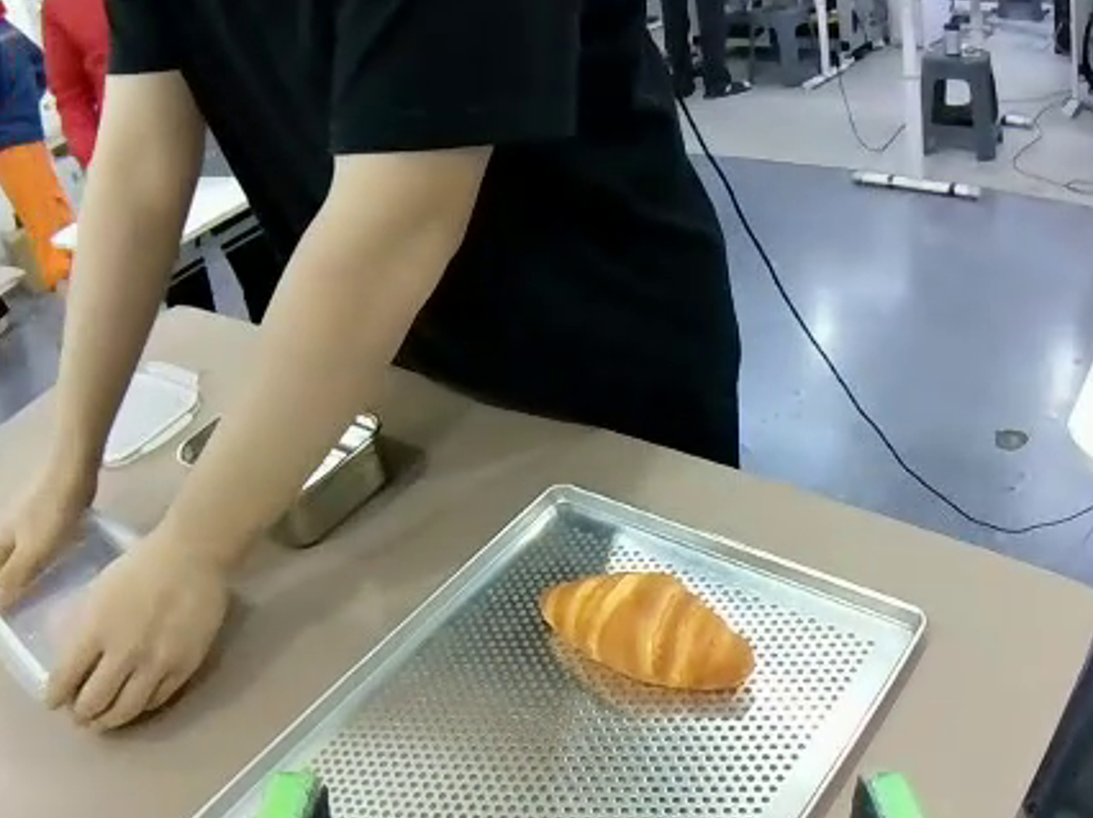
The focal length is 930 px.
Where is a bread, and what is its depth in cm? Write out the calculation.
Location: (645, 626)
Endpoints: (567, 585), (746, 675)
Size in the image = sqrt((746 - 567)^2 + (675 - 585)^2) = 200 px
Real size: about 12.7 cm
Depth = focal length * real size / size in the image = 930 * 12.7 / 200 = 59.1 cm
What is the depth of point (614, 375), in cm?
78.4
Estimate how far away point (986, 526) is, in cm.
184.2
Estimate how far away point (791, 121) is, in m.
3.954
